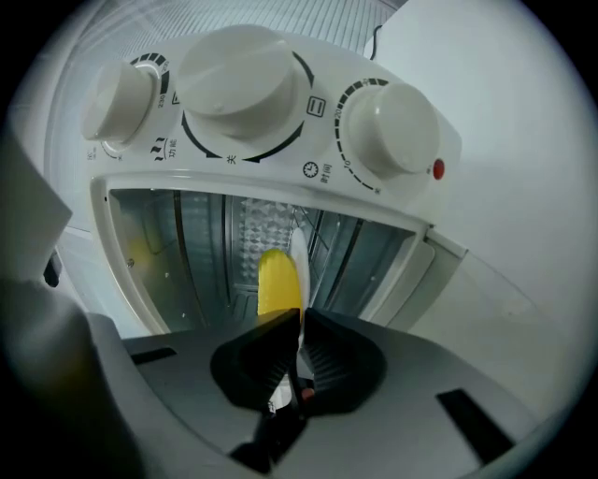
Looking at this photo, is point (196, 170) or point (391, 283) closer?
point (196, 170)

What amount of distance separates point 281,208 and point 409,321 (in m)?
0.289

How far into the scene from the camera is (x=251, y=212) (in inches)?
11.69

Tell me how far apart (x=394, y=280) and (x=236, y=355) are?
12.2 cm

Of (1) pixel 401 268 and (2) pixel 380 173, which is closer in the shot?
(2) pixel 380 173

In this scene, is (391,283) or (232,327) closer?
(232,327)

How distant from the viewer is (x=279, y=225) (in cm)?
32.7

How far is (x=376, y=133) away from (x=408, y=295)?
0.123 meters

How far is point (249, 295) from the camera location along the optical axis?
0.366 m

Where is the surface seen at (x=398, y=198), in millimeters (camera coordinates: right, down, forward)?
(51, -21, 64)

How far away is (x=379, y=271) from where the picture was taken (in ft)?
0.407

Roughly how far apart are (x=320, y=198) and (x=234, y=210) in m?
0.270

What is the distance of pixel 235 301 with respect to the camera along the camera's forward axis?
0.339 metres

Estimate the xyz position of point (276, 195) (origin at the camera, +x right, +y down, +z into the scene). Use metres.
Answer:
(-0.010, -0.018, 0.058)

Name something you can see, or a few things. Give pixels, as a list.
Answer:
- plate (297, 257)
- yellow food (278, 282)

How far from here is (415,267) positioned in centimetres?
9.2

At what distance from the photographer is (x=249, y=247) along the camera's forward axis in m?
0.336

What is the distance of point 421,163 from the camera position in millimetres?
43
